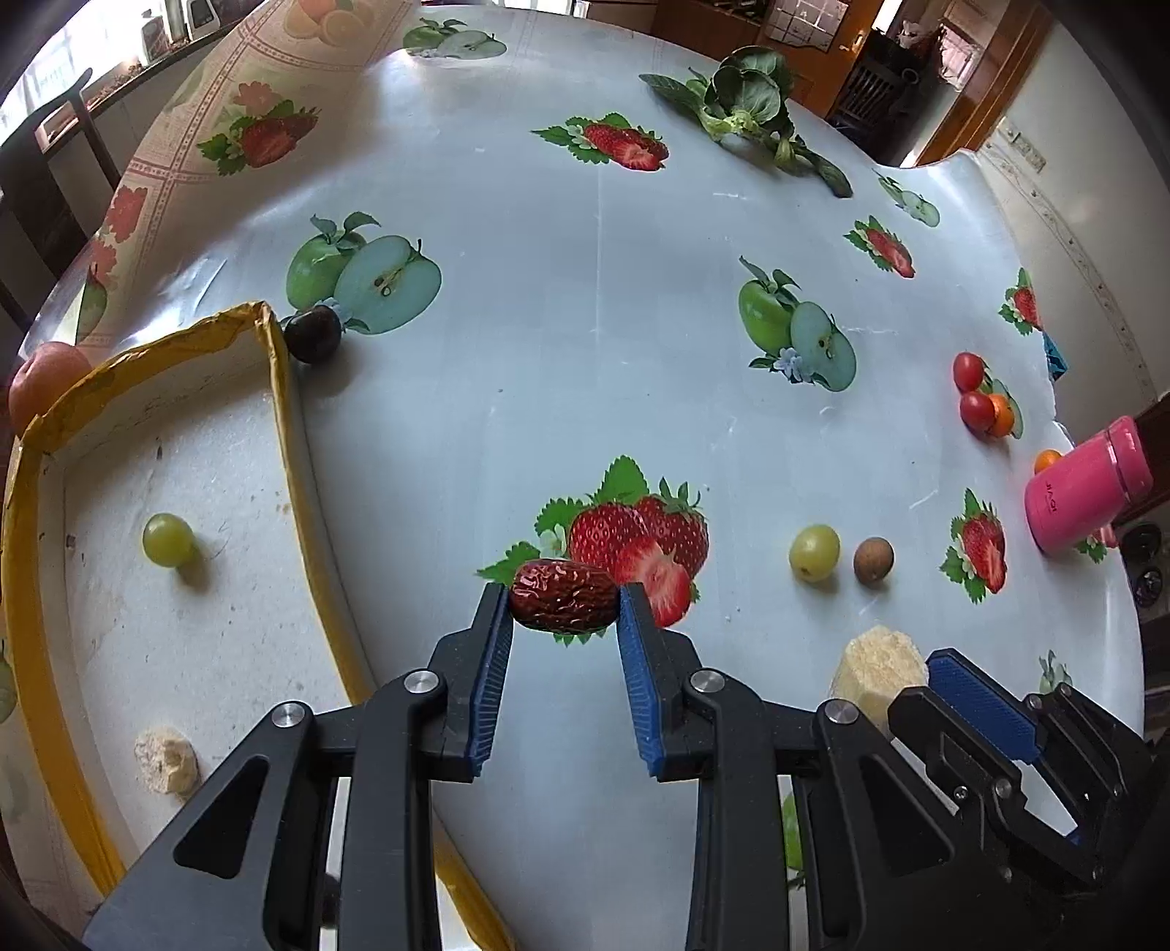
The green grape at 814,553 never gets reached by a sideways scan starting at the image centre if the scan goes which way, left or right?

left

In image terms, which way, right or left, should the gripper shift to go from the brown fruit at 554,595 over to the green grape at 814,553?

right

